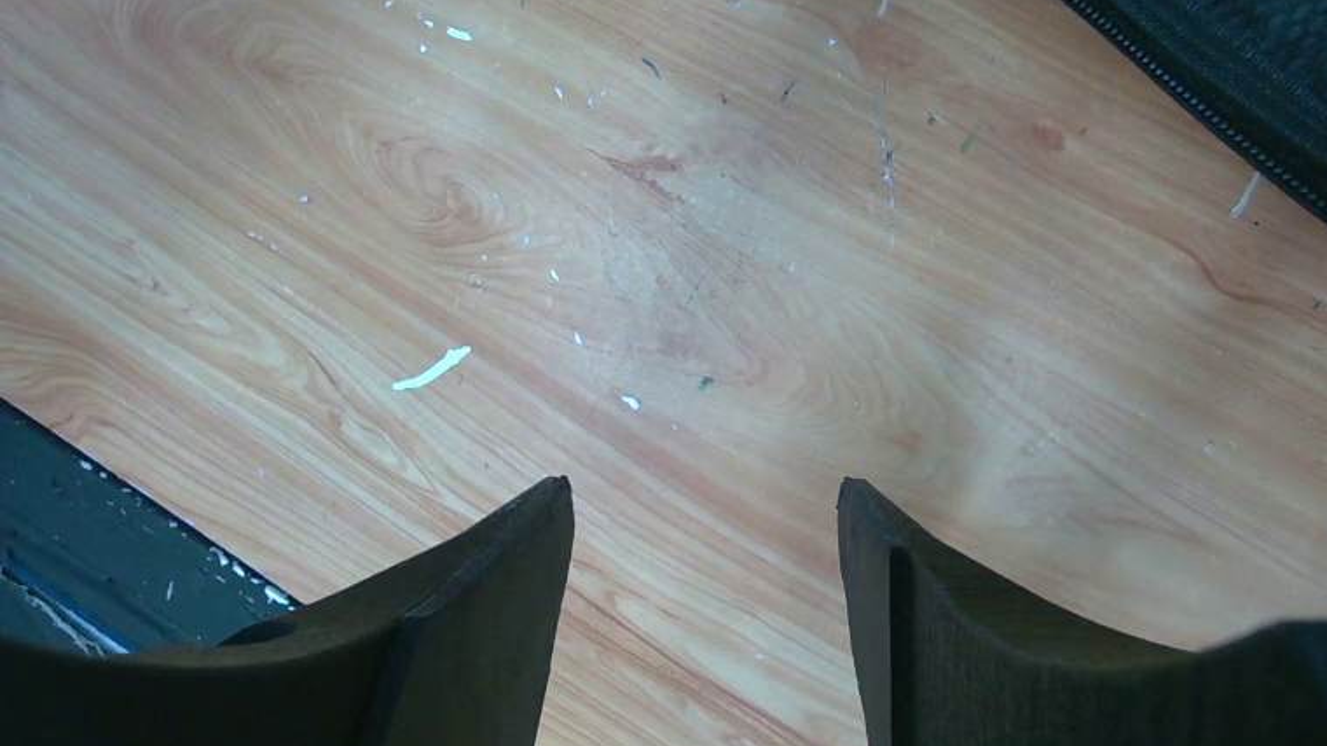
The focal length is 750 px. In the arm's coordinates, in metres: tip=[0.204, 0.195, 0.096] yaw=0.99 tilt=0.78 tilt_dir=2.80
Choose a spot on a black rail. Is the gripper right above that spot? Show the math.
Black rail: at (105, 559)
Spot straight below the gripper: (776, 431)
Offset right in the image ≈ -0.276 m
Offset up in the image ≈ -0.065 m
Image right, in the arm's axes = (cos(yaw), sin(yaw)) = (cos(0.99), sin(0.99)) = (0.549, 0.836)
Image up, in the arm's axes = (-sin(yaw), cos(yaw)) = (-0.836, 0.549)
Move = offset right × image right + offset up × image up = -0.276 × (0.549, 0.836) + (-0.065) × (-0.836, 0.549) = (-0.097, -0.266) m
Target = tip + move = (0.204, 0.195) + (-0.097, -0.266) = (0.107, -0.071) m
Length of the move = √((-0.097)² + (-0.266)²) = 0.283 m
Lined up (within 0.02 m)? 0.283 ≥ 0.02, so no
